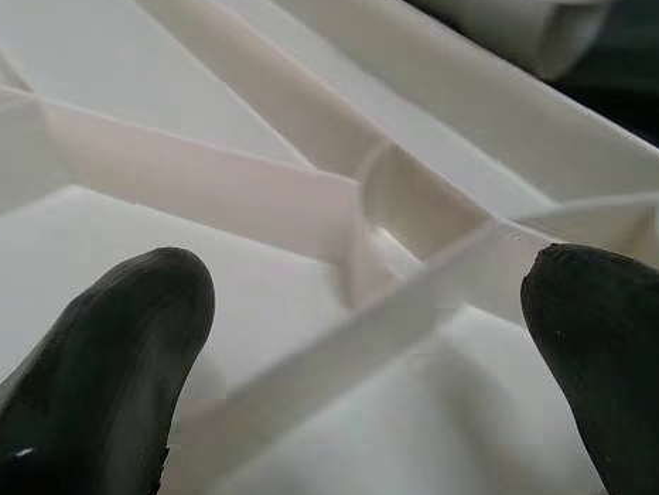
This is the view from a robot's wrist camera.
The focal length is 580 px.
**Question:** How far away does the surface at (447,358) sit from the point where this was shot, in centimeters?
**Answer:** 13.5

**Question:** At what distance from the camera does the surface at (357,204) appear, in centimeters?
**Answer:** 14.8

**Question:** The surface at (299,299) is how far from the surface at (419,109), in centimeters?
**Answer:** 8.3

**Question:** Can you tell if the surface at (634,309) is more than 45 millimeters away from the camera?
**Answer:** Yes

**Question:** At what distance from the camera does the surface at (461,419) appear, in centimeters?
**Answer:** 12.6

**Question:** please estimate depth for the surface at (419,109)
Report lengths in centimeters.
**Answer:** 18.9

